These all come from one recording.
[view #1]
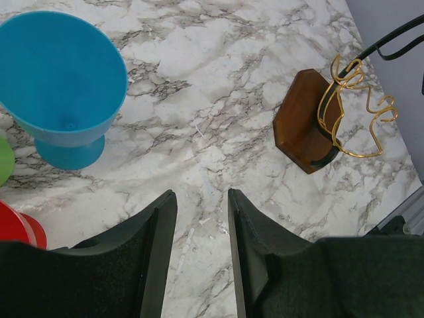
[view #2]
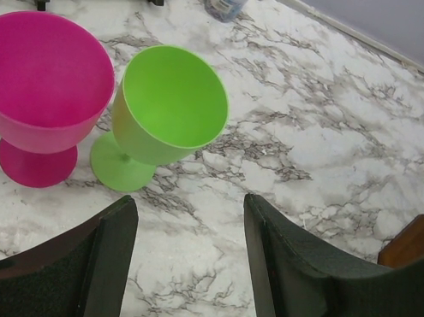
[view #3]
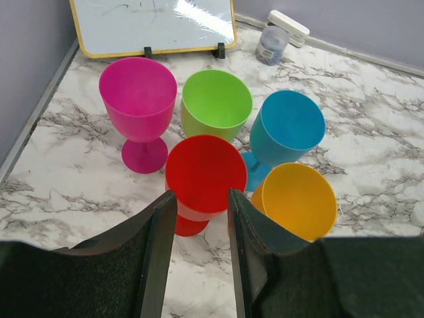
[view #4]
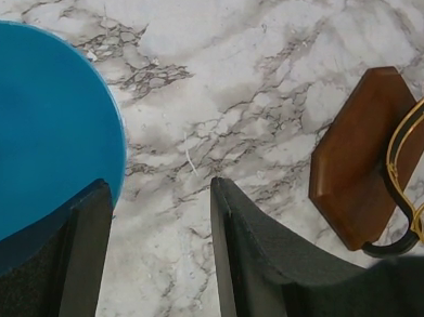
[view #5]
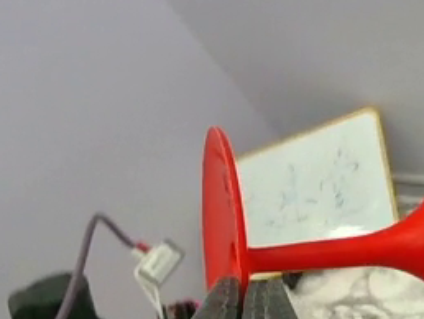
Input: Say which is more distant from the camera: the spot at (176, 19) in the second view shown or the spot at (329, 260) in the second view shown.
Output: The spot at (176, 19) in the second view shown.
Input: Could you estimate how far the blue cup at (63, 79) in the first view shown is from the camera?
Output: 22.8 centimeters.
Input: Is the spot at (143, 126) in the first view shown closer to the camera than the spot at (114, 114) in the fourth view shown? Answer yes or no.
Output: No.
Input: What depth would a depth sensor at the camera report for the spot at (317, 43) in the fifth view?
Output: 90.5 centimeters.
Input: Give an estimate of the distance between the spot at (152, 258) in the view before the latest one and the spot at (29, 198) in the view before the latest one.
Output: 17.5 centimeters.
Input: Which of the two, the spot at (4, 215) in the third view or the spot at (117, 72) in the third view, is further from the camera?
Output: The spot at (4, 215) in the third view.
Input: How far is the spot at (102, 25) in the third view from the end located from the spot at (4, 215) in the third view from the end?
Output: 34.0 centimeters.
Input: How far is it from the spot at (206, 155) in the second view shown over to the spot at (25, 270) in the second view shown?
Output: 37.0 centimeters.
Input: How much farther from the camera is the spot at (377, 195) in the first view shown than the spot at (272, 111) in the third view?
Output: 23.1 centimeters.
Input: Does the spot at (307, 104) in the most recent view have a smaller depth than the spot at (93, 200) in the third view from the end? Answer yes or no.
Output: No.
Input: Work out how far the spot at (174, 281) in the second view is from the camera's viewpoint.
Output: 36.8 centimeters.
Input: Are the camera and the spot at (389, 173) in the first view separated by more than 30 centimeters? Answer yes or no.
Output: Yes.
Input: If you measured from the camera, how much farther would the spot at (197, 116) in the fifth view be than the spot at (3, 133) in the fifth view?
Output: 16.9 centimeters.
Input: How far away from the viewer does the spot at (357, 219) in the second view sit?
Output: 53.1 centimeters.
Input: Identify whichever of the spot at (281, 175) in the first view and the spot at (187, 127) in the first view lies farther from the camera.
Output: The spot at (281, 175) in the first view.
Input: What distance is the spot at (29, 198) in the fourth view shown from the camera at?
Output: 18.2 centimeters.
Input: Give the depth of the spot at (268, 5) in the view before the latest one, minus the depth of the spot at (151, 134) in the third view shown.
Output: 11.5 centimeters.
